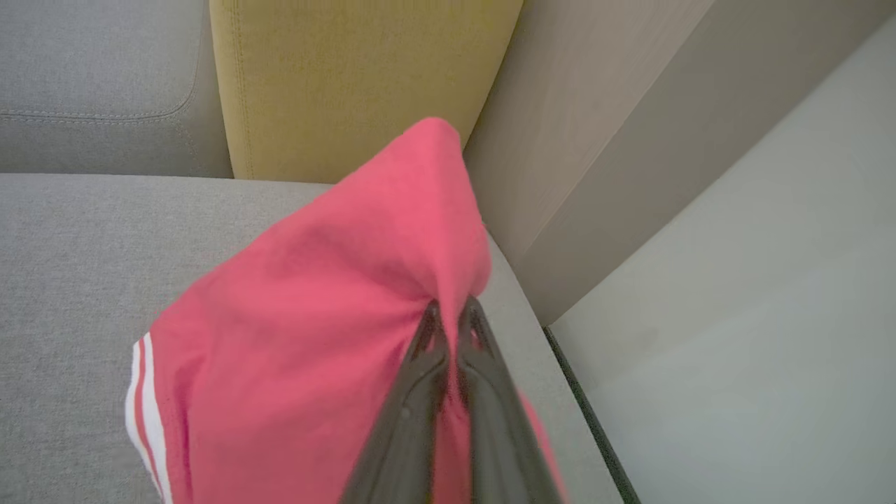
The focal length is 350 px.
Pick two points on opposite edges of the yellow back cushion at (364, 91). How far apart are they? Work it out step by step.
Physical size: about 30.5 cm
Edges: (219, 91), (489, 91)
Apparent size = 489 - 219 = 270 px
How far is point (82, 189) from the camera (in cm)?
27.0
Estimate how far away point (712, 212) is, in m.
0.41
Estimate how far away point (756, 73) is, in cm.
28.7
